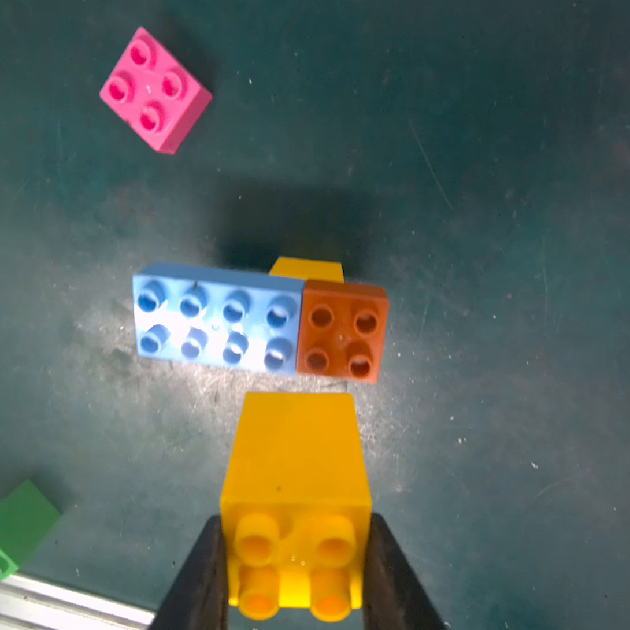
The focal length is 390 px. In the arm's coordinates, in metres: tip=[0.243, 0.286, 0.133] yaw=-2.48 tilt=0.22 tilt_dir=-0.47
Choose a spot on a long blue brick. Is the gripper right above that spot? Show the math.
Long blue brick: at (215, 317)
Where the gripper would land: (287, 540)
Offset right in the picture ≈ -0.033 m
Offset up in the picture ≈ 0.036 m
Picture right, in the arm's axes = (cos(yaw), sin(yaw)) = (cos(-2.48), sin(-2.48)) = (-0.789, -0.614)
Picture up, in the arm's axes = (-sin(yaw), cos(yaw)) = (0.614, -0.789)
Move = offset right × picture right + offset up × picture up = -0.033 × (-0.789, -0.614) + 0.036 × (0.614, -0.789) = (0.048, -0.008) m
Target = tip + move = (0.243, 0.286) + (0.048, -0.008) = (0.291, 0.278) m
Length of the move = √(0.048² + (-0.008)²) = 0.049 m
Lined up (within 0.02 m)? 0.049 ≥ 0.02, so no
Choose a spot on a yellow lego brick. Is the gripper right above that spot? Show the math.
Yellow lego brick: at (295, 487)
Where the gripper would land: (287, 540)
Offset right in the picture ≈ 0.003 m
Offset up in the picture ≈ 0.020 m
Picture right, in the arm's axes = (cos(yaw), sin(yaw)) = (cos(-2.48), sin(-2.48)) = (-0.789, -0.614)
Picture up, in the arm's axes = (-sin(yaw), cos(yaw)) = (0.614, -0.789)
Move = offset right × picture right + offset up × picture up = 0.003 × (-0.789, -0.614) + 0.020 × (0.614, -0.789) = (0.010, -0.018) m
Target = tip + move = (0.243, 0.286) + (0.010, -0.018) = (0.253, 0.268) m
Length of the move = √(0.010² + (-0.018)²) = 0.021 m
Lined up (within 0.02 m)? 0.021 ≥ 0.02, so no
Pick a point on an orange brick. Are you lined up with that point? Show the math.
Orange brick: at (343, 336)
Where the gripper would land: (287, 540)
Offset right in the picture ≈ 0.016 m
Offset up in the picture ≈ 0.030 m
Picture right, in the arm's axes = (cos(yaw), sin(yaw)) = (cos(-2.48), sin(-2.48)) = (-0.789, -0.614)
Picture up, in the arm's axes = (-sin(yaw), cos(yaw)) = (0.614, -0.789)
Move = offset right × picture right + offset up × picture up = 0.016 × (-0.789, -0.614) + 0.030 × (0.614, -0.789) = (0.006, -0.033) m
Target = tip + move = (0.243, 0.286) + (0.006, -0.033) = (0.249, 0.253) m
Length of the move = √(0.006² + (-0.033)²) = 0.034 m
Lined up (within 0.02 m)? 0.034 ≥ 0.02, so no
